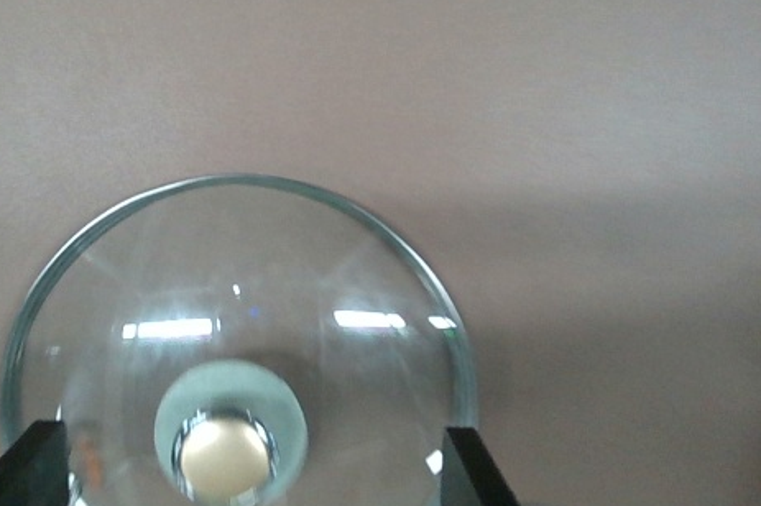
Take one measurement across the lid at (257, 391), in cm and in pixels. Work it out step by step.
Real size ≈ 24.6 cm
Edges: (0, 391), (475, 391)
Size in pixels = 475 − 0 = 475 px
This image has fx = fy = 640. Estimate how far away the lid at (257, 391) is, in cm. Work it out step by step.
Distance = focal length × real size ÷ size in pixels = 640 × 24.6 ÷ 475 = 33.1 cm
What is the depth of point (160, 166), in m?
0.322
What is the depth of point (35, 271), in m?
0.324
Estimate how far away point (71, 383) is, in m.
0.328
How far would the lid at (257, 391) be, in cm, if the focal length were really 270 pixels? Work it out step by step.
Distance = focal length × real size ÷ size in pixels = 270 × 24.6 ÷ 475 = 14.0 cm
